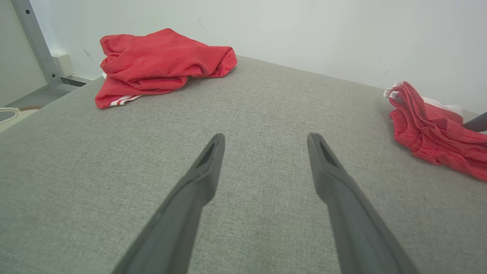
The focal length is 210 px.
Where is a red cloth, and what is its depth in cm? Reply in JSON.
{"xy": [150, 62], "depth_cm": 27.9}
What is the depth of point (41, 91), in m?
0.68
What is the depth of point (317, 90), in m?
0.38
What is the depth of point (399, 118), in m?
0.30
